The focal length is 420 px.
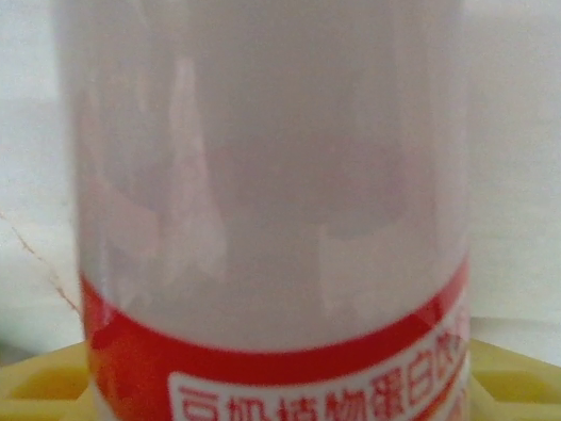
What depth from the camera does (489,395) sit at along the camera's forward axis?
2.47 inches

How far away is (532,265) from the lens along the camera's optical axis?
0.267 ft

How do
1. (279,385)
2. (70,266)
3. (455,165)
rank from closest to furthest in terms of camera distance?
1. (279,385)
2. (455,165)
3. (70,266)

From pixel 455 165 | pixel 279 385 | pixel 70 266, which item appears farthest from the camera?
pixel 70 266

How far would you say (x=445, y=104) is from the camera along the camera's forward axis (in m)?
0.065

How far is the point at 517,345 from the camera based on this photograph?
3.77 inches

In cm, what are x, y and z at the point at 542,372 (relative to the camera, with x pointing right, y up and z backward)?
(4.4, -2.7, -7.0)

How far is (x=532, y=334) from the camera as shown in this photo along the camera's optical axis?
0.305 ft

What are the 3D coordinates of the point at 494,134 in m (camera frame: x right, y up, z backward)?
(0.035, 0.012, -0.067)

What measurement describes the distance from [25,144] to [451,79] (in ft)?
0.241

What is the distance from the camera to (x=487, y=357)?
2.95 inches

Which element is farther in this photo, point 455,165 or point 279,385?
point 455,165

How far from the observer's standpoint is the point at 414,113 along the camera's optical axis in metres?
0.063

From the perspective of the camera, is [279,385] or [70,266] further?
[70,266]

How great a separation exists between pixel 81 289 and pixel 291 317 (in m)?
0.064

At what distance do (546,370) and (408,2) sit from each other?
0.064m

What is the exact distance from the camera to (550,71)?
0.197 feet

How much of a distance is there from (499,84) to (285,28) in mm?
34

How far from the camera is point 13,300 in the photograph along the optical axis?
10.0cm

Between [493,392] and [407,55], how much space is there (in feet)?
0.191

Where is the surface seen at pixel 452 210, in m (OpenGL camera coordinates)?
(0.031, 0.000, -0.074)

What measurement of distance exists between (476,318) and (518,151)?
4.1cm
